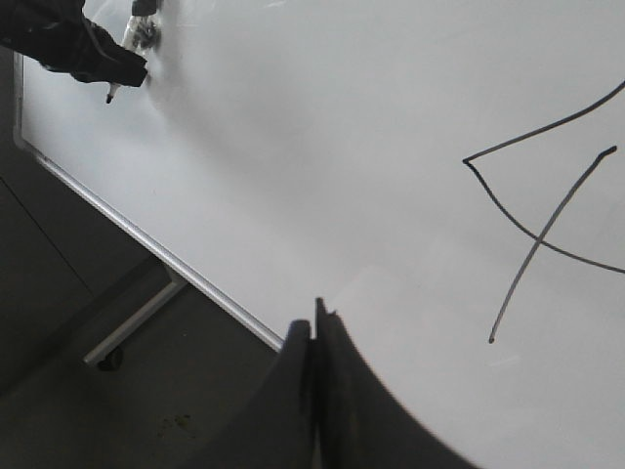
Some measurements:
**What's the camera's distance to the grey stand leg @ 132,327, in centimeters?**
Maybe 129.9 centimeters.

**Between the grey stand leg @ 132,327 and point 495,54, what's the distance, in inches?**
47.7 inches or so.

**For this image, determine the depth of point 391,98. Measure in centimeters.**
Somewhere near 37.0 centimeters.

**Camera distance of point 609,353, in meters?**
Maybe 0.304 meters.

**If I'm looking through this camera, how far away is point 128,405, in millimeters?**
Roughly 1212 millimeters from the viewpoint.

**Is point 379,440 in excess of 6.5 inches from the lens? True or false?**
false

